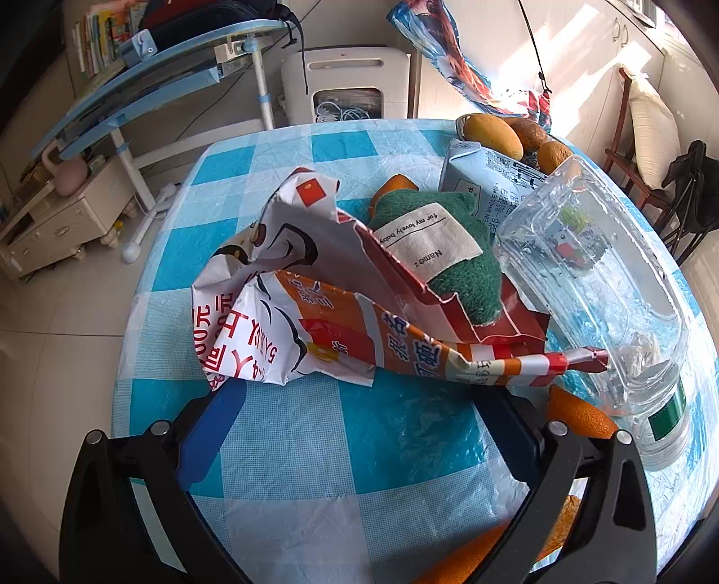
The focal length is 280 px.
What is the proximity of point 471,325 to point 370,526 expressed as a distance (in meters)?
0.085

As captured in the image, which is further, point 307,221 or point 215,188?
point 215,188

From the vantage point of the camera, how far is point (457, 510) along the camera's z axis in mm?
79

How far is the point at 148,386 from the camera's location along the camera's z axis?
10.6 cm

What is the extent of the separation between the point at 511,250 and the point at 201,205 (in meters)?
0.209

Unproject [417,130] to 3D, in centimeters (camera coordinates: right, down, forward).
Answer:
(6.2, -16.9, 25.0)

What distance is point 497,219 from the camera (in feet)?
0.450

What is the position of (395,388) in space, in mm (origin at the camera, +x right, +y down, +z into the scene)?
(16, 41, 112)

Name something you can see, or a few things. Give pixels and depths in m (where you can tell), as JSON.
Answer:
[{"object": "torn orange-and-white snack wrapper", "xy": [315, 324], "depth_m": 0.097}, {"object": "checked tablecloth", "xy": [315, 454], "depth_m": 0.096}, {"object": "green plush toy", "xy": [441, 243], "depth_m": 0.091}, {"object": "blue desk", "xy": [135, 90]}, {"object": "clear plastic bottle", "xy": [598, 279]}, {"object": "low cabinet", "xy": [59, 225]}]

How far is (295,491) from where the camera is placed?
86mm

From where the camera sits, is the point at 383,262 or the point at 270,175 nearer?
the point at 383,262

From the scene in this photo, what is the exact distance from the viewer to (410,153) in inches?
8.67

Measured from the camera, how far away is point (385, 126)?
25.3 centimetres

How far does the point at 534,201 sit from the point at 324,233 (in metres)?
0.078

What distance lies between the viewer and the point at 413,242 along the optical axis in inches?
3.75

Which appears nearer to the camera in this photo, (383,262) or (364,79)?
(383,262)

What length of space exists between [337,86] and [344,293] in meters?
0.782

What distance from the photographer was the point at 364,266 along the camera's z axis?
3.19 inches
